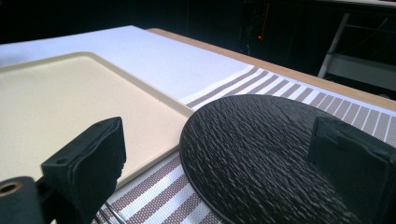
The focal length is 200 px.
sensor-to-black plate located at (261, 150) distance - 0.224 m
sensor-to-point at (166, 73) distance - 0.408 m
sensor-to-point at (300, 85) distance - 0.380 m
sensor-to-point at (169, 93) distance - 0.341 m
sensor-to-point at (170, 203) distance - 0.181 m
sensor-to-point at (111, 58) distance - 0.465 m
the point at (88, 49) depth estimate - 0.506 m
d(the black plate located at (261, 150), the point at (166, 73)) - 0.257 m
